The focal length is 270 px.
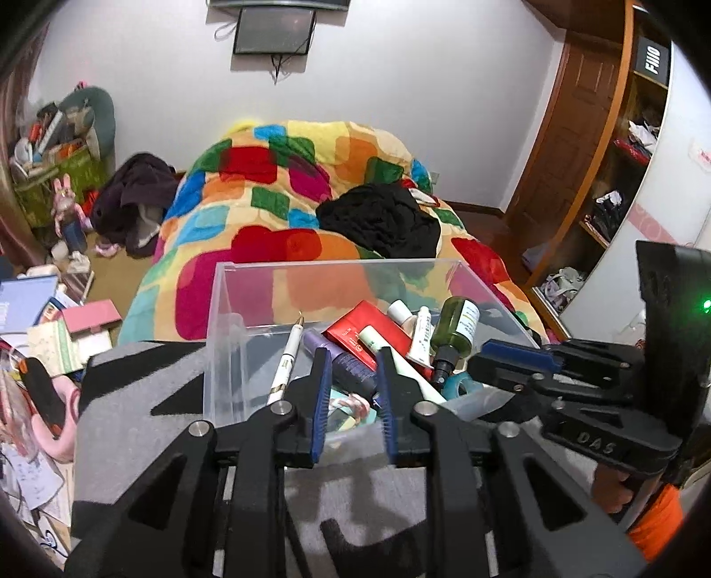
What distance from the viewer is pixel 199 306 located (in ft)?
1.11

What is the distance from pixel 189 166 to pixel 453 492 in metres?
1.84

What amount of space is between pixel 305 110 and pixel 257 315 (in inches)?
60.09

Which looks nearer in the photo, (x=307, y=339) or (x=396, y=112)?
(x=307, y=339)

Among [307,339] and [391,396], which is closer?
[391,396]

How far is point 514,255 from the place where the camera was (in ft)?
5.93

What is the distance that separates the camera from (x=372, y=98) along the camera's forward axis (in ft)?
4.52

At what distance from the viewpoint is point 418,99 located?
1.43 m

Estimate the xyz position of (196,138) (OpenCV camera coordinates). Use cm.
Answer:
(-93.4, -87.2, 122.7)

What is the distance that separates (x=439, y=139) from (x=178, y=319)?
1.95 meters

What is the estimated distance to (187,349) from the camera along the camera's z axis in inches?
8.76

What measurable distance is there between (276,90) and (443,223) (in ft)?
4.05

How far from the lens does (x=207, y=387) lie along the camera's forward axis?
0.411 ft

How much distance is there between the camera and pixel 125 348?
19.9 centimetres

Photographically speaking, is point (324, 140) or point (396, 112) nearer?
point (324, 140)

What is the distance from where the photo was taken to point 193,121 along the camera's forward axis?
1147 millimetres

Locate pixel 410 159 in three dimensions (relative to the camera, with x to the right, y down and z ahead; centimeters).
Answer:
(19.6, -45.4, 88.8)

